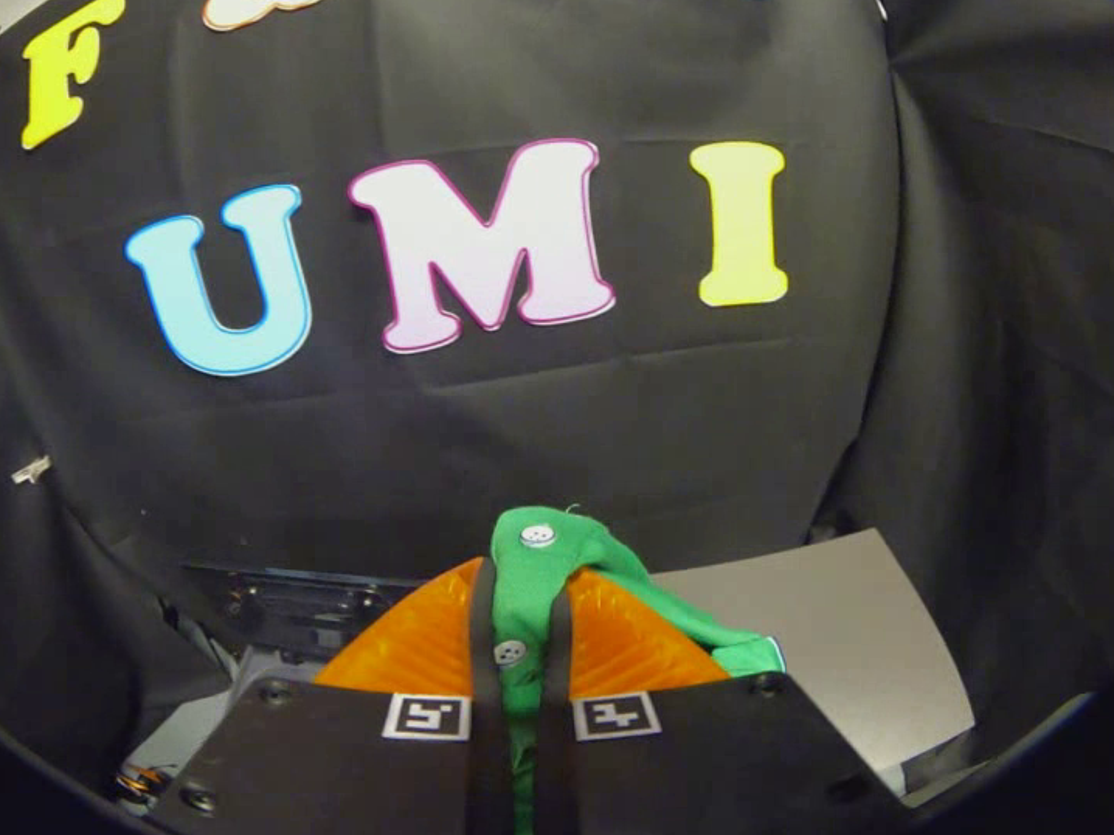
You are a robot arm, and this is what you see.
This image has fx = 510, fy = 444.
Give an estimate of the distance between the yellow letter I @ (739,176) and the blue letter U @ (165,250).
roughly 35.7 inches

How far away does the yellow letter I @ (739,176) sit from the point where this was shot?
roughly 27.3 inches

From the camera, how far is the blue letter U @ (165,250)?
roughly 25.0 inches

